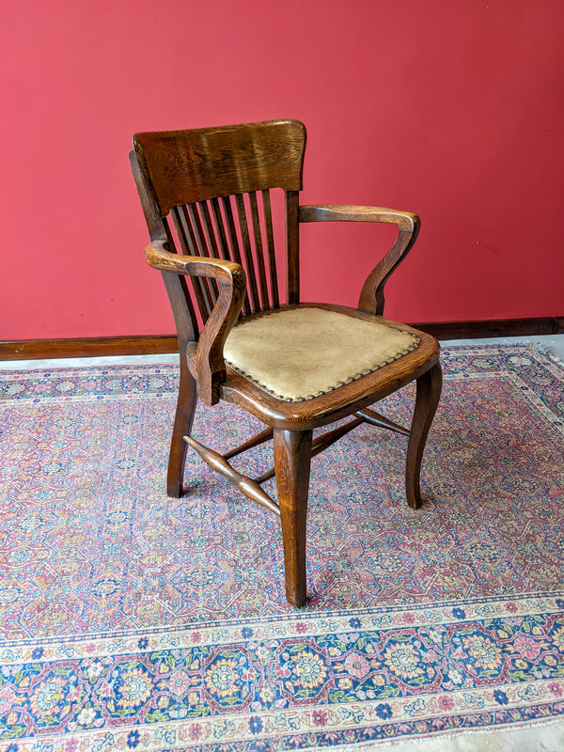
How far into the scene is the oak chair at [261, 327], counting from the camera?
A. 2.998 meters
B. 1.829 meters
B

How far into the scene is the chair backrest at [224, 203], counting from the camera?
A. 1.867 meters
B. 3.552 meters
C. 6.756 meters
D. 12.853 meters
A

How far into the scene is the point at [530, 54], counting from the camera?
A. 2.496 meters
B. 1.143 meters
A

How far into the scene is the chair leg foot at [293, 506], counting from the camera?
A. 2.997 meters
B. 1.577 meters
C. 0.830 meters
B

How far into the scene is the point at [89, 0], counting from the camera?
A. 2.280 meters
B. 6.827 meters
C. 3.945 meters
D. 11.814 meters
A

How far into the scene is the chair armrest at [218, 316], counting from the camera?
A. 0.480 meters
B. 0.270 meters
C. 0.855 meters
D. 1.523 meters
D

